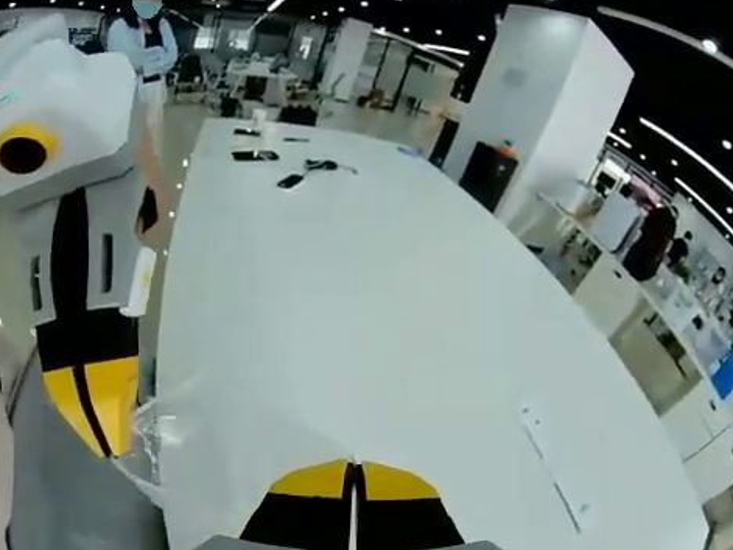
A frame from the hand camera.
camera to pixel 411,341 distance pls
[feet] Just the number.

1.9

How much further from the lens than pixel 413,461 is pixel 584,136 (feet)? Just the number.

6.9

Compared with pixel 420,49, is pixel 536,197 farther from the camera? True or false?

false

How far into the scene is pixel 414,179, counting from the camera (feet)? Just the number.

4.5

Please tell me the depth of pixel 520,120 as seen from the camera. [feet] Just the number.

8.4

Say how far pixel 413,461 is from pixel 536,197. [feet] Just the number.

9.7

